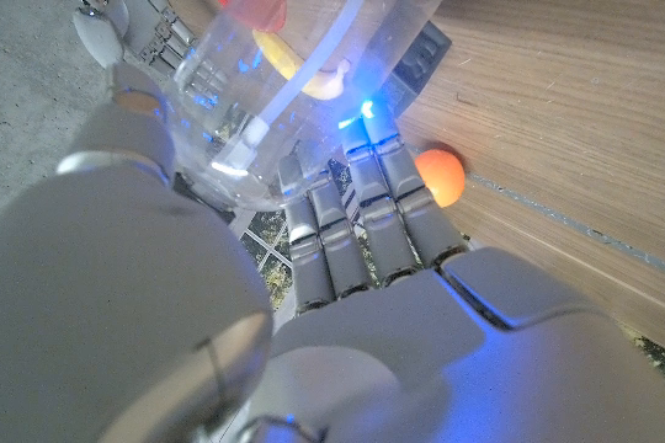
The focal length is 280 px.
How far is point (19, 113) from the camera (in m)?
0.655
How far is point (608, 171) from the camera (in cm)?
24.0
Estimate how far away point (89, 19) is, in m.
0.326
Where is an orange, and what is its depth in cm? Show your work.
Pixel: (440, 166)
Endpoints: (430, 150), (457, 199)
Apparent span = sqrt((457 - 430)^2 + (199 - 150)^2) = 56 px
True span ≈ 7.0 cm
Depth = focal length * true span / apparent span = 280 * 7.0 / 56 = 35.0 cm
